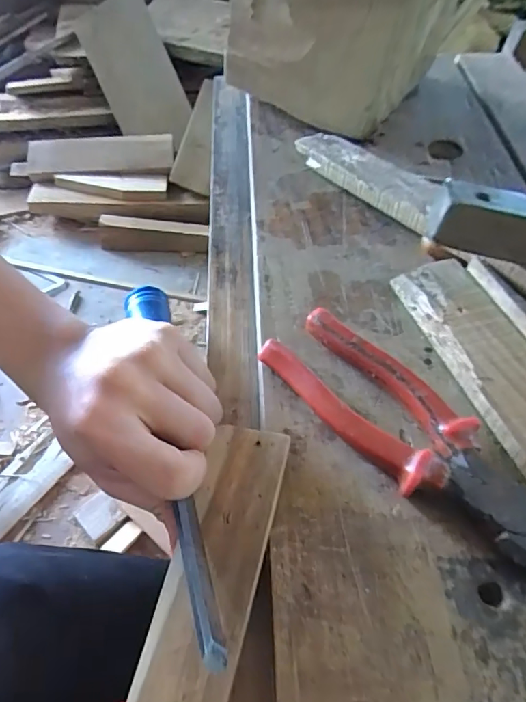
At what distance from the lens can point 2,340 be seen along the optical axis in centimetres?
25.7

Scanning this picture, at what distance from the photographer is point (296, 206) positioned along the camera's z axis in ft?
1.272

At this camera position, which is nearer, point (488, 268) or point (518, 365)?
point (518, 365)

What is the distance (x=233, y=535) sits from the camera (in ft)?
0.705

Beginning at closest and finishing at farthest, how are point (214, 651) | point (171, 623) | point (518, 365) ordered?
point (214, 651) → point (171, 623) → point (518, 365)

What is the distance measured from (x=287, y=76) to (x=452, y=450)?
342 mm

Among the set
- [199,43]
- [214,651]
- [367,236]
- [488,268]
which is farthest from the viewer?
[199,43]

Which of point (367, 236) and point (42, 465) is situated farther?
point (42, 465)

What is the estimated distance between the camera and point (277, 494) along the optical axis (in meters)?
0.226

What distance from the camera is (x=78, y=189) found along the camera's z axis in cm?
173.3

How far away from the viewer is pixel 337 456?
251mm

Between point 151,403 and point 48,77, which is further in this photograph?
point 48,77

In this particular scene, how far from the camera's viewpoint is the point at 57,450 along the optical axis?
3.767ft

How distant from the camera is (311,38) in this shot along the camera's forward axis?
0.421 m

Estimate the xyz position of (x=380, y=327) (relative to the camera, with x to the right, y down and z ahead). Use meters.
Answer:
(0.067, -0.011, 0.312)

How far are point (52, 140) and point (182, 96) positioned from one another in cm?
49.6

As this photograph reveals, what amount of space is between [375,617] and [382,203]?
0.276 metres

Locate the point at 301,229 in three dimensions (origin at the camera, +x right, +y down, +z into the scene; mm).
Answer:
(24, -81, 370)

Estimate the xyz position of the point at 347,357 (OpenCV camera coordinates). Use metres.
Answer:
(0.044, 0.006, 0.283)

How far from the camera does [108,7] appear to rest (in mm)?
1832

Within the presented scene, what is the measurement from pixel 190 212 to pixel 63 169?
1.617 ft

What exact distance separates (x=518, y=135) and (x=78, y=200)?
153.9 cm

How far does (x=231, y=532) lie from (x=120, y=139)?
1.844 meters
